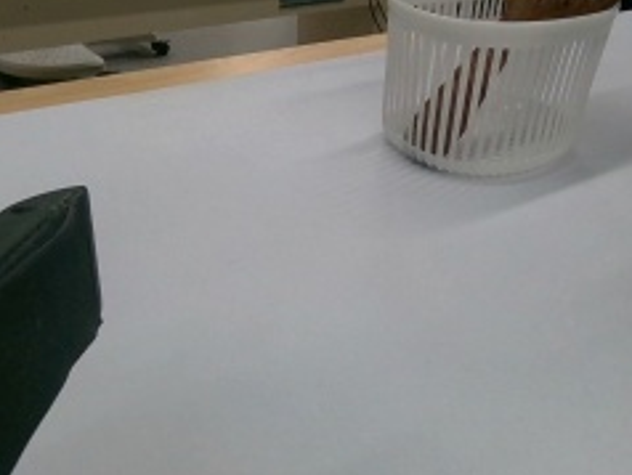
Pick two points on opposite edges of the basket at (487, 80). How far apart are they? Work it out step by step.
True span ≈ 12.1 cm
Opposite edges: (389, 10), (593, 76)
Span in the image = √((593 - 389)² + (76 - 10)²) = 214 px
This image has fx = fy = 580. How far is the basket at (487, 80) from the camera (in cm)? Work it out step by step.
Distance = focal length × true span / span in the image = 580 × 12.1 / 214 = 32.8 cm
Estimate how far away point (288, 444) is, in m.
0.189
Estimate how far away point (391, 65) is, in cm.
33.6
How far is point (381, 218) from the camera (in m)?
0.300
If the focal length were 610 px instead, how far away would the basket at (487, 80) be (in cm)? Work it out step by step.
Distance = focal length × true span / span in the image = 610 × 12.1 / 214 = 34.5 cm
